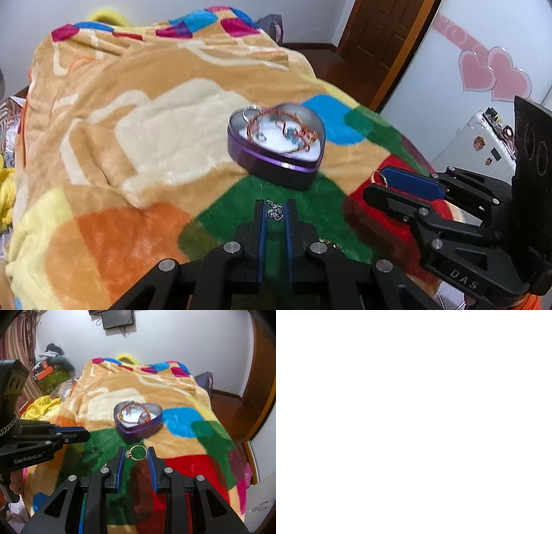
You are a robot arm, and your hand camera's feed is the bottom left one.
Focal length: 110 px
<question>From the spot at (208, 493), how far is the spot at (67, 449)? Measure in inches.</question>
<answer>~8.5 in</answer>
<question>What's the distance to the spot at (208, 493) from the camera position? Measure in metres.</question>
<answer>~0.048 m</answer>
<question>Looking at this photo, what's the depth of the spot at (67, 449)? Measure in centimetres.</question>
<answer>~17.0 cm</answer>
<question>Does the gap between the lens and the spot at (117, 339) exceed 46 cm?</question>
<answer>Yes</answer>
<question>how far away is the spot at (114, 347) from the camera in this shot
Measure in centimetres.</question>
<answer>~114.6 cm</answer>
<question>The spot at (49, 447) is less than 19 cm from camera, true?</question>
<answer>Yes</answer>
